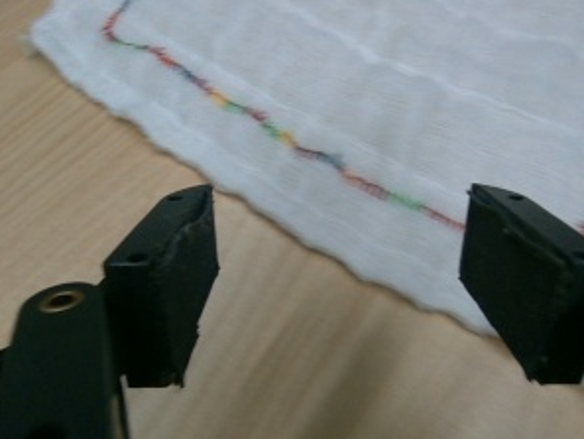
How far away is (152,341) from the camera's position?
0.07 meters

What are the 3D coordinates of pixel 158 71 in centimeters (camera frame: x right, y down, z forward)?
(-5.7, -6.3, 18.6)

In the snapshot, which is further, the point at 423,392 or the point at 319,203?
the point at 319,203

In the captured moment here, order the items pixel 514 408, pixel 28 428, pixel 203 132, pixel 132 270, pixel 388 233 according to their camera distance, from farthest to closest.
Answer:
pixel 203 132, pixel 388 233, pixel 514 408, pixel 132 270, pixel 28 428

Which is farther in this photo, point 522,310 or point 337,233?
point 337,233

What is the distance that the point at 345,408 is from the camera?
121 mm

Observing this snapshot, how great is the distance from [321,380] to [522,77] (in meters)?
0.15

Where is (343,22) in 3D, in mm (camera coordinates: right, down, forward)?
(23, -88, 192)

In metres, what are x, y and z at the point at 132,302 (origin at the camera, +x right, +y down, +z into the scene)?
(-0.027, 0.014, 0.073)

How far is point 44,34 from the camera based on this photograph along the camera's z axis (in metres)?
0.20

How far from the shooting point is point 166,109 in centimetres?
17.6

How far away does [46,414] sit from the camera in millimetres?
51

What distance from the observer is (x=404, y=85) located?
0.17 metres

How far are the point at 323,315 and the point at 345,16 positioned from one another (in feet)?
0.45

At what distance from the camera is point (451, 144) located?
0.16 m

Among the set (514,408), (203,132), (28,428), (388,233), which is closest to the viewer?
(28,428)

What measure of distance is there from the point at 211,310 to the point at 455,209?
91 mm

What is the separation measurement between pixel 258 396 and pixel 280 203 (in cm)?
6.5

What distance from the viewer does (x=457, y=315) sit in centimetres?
13.3

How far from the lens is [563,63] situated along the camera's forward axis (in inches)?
7.22

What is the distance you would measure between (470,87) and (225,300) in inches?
5.17

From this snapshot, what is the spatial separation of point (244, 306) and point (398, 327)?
0.160ft
